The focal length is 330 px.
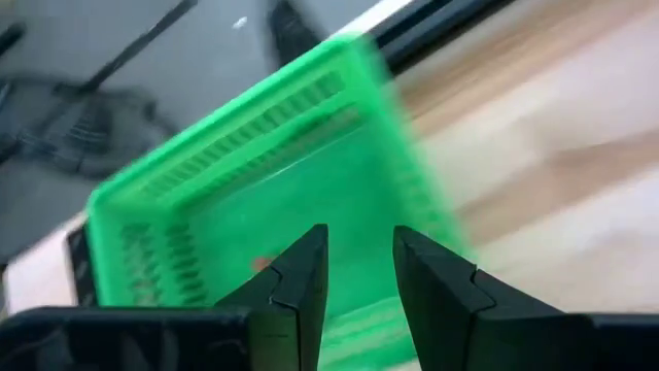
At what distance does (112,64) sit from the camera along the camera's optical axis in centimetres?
164.5

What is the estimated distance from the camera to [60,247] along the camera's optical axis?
240 mm

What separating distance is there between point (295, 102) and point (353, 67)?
29mm

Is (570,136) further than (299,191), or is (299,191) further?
(299,191)

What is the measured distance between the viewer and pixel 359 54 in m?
0.12

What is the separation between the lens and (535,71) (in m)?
0.15

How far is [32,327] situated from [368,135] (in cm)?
14.9

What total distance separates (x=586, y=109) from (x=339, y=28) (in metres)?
0.13

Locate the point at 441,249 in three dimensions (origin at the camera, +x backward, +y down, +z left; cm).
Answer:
(-8.5, 1.6, -2.8)

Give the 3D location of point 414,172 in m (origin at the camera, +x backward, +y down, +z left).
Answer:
(-0.109, -0.005, -0.027)

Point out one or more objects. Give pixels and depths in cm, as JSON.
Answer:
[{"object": "green basket", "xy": [206, 155], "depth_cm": 15.3}]

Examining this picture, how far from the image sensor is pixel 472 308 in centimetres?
5.9

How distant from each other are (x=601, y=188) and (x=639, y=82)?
0.04 metres

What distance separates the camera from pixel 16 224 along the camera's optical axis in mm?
1677

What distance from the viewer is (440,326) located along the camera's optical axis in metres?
0.07

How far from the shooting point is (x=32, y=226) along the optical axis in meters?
1.62

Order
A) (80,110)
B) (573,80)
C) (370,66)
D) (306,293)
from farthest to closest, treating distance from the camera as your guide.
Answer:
(80,110) > (573,80) > (370,66) > (306,293)

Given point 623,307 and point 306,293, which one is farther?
point 623,307
